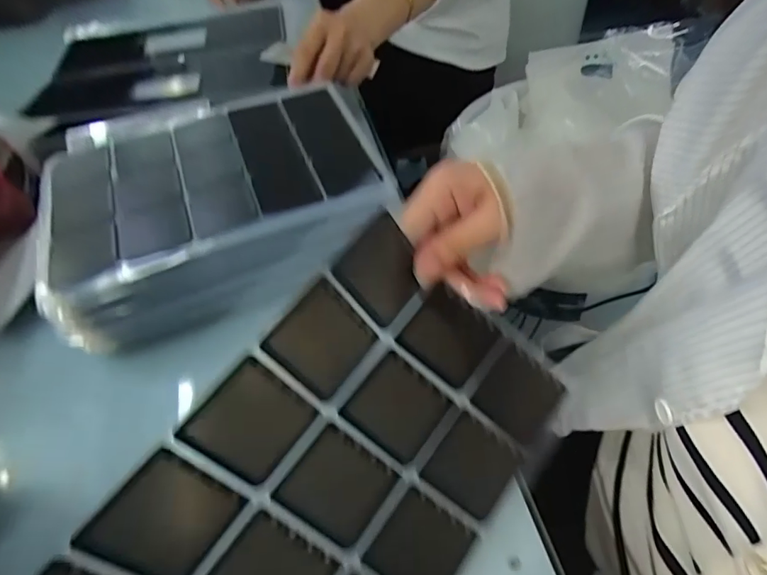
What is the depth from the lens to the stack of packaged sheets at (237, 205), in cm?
43.9
